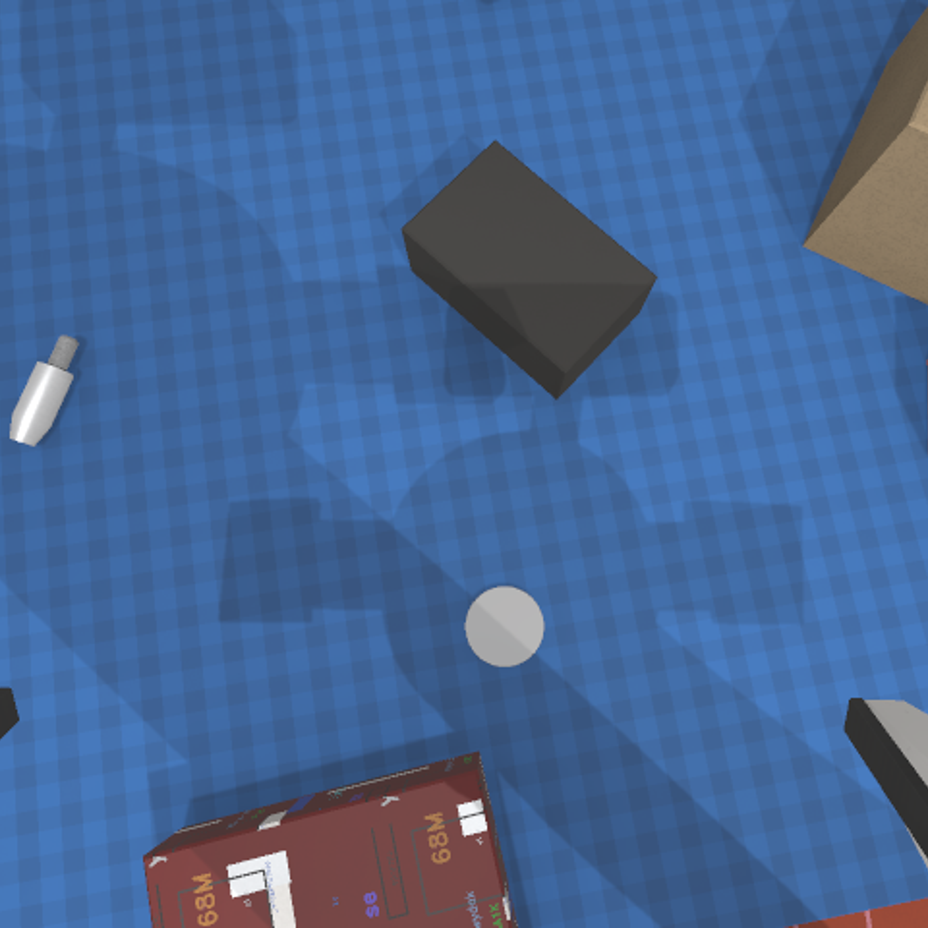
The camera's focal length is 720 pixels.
What is the fingertip distance to the box located at 526,267? (Unit: centimeters) Roughly is fine. Answer: 15 cm.
How do I get my jaws over to the plug? Need all three directions. (Unit: centimeters) Roughly is fine. Answer: 13 cm to the left, 1 cm up and 14 cm forward.
How much does the wrist need to advance for the fingertips to be even with the coin? (Unit: centimeters) Roughly is fine. Answer: 11 cm.
Determine, in the wrist camera frame, whether the TCP must shift up or down to point straight at pixel 867,194. Answer: Up.
Report fingertip-to-pixel 209,577 range. (Unit: centimeters) Roughly is fine. Answer: 15 cm.
How far must the end effector move forward until its tips are level with pixel 867,194? (Unit: centimeters) Roughly is fine. Answer: 15 cm.
